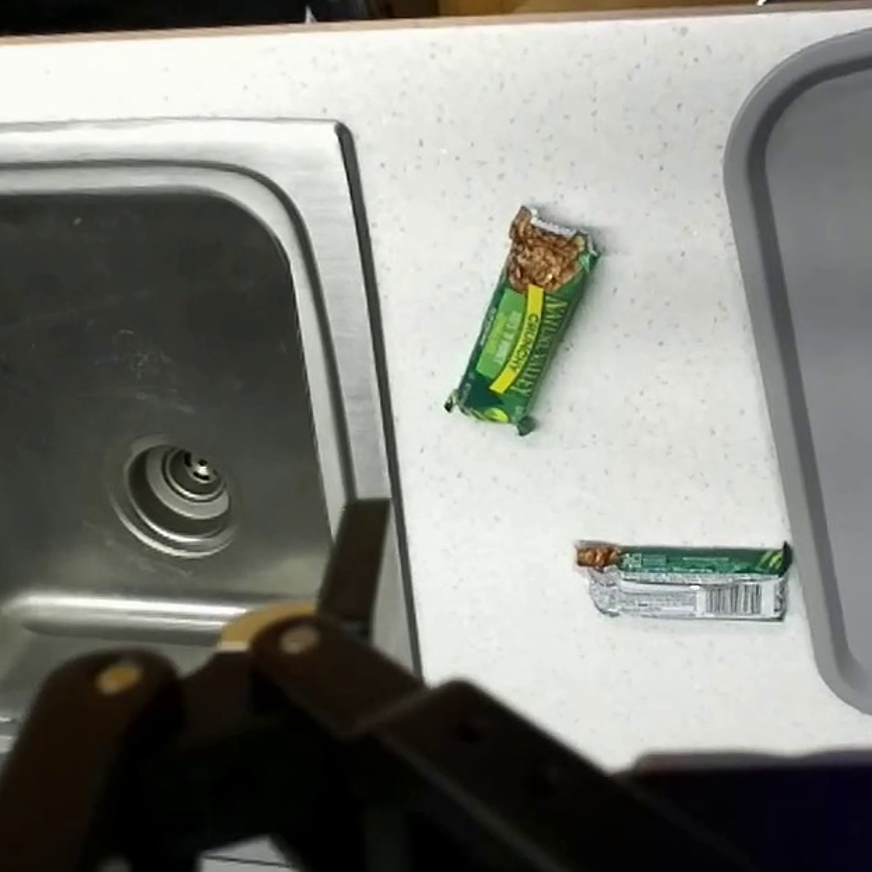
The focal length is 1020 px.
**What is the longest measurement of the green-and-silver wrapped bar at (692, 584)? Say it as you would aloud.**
twelve centimetres

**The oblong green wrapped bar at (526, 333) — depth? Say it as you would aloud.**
fifty-four centimetres

